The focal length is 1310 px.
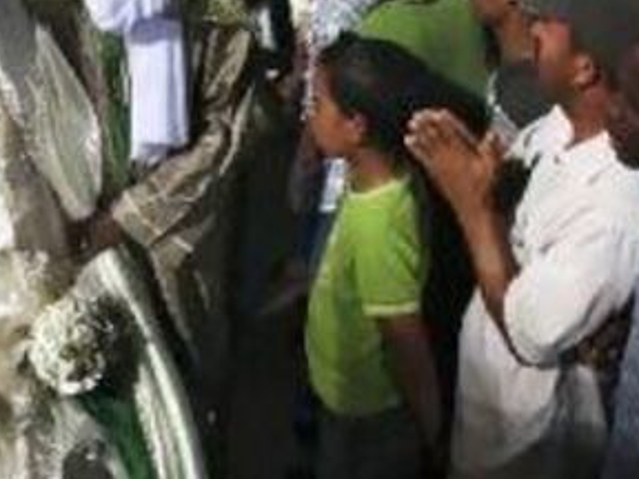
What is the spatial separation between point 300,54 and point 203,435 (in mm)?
672

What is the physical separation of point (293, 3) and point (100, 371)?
2.71ft

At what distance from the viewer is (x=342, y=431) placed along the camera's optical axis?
5.86ft

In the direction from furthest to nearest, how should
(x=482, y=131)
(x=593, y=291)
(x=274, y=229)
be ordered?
1. (x=274, y=229)
2. (x=482, y=131)
3. (x=593, y=291)

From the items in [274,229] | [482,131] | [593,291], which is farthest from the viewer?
[274,229]

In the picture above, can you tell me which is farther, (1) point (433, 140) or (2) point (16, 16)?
(2) point (16, 16)

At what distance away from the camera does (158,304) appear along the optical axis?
199 cm

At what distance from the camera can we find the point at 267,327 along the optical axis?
2.44 metres

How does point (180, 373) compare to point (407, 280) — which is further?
point (180, 373)

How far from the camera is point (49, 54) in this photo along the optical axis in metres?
1.85

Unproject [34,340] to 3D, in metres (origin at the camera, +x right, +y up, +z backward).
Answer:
(-0.39, -0.14, -1.80)

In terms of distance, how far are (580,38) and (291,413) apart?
1068 millimetres

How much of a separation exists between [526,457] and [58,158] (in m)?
0.75

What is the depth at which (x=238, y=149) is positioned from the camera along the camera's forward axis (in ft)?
6.73

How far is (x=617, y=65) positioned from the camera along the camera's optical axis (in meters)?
1.40

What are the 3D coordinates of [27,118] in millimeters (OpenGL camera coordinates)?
(-406, 168, -1794)

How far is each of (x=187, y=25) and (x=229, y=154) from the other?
8.4 inches

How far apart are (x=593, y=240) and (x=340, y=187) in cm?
53

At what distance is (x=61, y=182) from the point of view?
1855 millimetres

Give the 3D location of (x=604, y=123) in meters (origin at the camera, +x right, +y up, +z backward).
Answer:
(0.30, 0.12, -1.42)

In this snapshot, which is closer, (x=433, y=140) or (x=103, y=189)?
(x=433, y=140)

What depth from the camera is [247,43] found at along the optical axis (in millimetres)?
2027

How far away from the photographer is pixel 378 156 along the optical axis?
5.17 ft
